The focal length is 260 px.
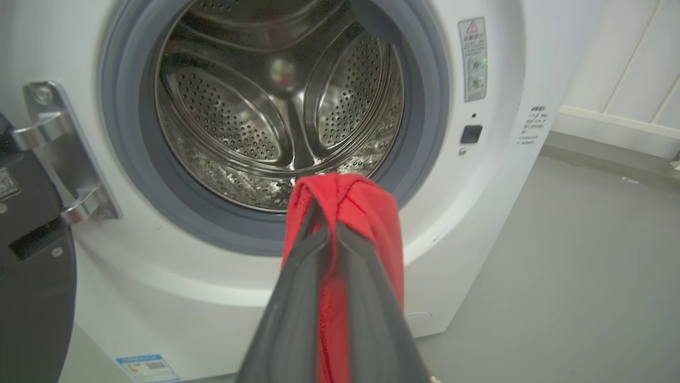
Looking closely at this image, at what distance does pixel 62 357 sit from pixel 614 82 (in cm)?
219.2

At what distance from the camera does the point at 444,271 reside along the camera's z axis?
1.415 ft

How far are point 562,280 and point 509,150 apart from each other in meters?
0.652

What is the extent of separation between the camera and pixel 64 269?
0.227 m

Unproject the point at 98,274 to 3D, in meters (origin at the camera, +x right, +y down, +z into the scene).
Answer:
(-0.279, 0.106, 0.295)

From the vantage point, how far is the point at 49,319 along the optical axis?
22.0 cm

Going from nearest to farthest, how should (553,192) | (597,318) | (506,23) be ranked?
1. (506,23)
2. (597,318)
3. (553,192)

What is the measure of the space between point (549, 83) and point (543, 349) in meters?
0.595

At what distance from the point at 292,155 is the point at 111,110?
0.505 meters

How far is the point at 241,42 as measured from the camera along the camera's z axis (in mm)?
541

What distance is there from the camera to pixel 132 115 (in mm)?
234

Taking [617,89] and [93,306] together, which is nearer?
[93,306]

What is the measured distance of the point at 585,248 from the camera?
0.811 meters

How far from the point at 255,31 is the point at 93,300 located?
1.727 feet

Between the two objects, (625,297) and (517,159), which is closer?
(517,159)

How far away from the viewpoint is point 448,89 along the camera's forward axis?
0.908ft

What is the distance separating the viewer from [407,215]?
37.5cm

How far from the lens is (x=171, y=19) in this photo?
0.671ft

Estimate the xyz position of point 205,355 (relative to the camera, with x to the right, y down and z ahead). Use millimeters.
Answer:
(-223, 290, 434)

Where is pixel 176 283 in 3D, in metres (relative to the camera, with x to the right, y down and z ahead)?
(-0.212, 0.131, 0.341)

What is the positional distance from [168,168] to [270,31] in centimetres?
38.9

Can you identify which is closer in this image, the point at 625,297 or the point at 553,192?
the point at 625,297

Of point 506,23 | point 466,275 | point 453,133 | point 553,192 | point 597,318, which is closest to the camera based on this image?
point 506,23
